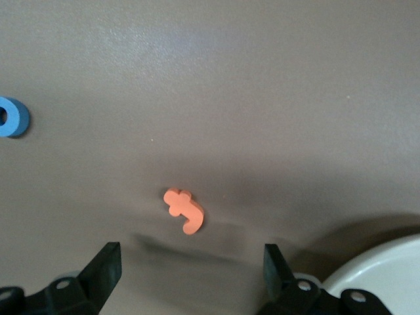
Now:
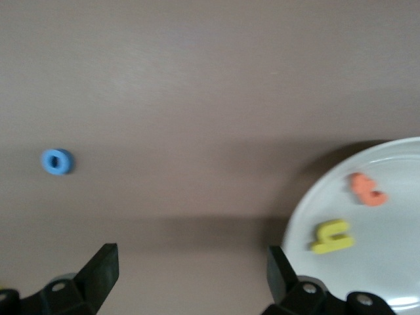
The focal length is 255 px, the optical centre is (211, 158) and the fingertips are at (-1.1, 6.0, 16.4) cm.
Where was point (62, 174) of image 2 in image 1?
[10, 137]
